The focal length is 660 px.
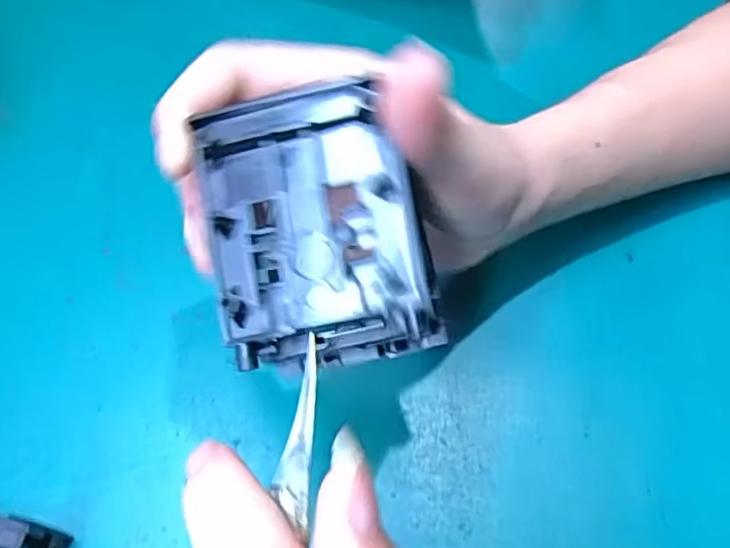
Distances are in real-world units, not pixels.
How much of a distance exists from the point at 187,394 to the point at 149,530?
53 millimetres

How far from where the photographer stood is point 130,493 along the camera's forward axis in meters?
0.256

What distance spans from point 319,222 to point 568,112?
147 millimetres

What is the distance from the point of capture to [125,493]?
25.6 centimetres

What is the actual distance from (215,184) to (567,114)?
0.511 ft

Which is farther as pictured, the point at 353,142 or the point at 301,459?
the point at 353,142

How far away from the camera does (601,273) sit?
0.312m

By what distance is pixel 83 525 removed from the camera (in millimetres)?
250

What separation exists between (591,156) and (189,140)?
163mm

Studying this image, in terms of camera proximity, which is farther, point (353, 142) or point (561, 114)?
point (561, 114)

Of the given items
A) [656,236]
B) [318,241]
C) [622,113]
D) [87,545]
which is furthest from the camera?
[656,236]

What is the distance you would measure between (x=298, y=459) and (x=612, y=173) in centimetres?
19.5

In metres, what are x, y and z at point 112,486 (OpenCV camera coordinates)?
(-0.098, 0.082, 0.256)

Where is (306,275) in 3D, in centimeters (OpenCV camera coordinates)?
(-1.5, 0.0, 16.8)

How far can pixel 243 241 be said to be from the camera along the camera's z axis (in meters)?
0.177

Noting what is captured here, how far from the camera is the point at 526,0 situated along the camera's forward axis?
417 mm

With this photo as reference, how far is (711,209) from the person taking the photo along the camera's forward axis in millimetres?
330

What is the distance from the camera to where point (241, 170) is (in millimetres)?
180

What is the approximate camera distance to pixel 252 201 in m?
0.178

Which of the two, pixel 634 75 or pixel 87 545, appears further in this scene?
pixel 634 75

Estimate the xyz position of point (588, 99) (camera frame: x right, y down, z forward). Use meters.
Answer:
(0.094, -0.073, 0.278)

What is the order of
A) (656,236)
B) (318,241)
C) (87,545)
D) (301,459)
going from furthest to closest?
(656,236)
(87,545)
(318,241)
(301,459)

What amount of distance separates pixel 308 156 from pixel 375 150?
1.8 centimetres
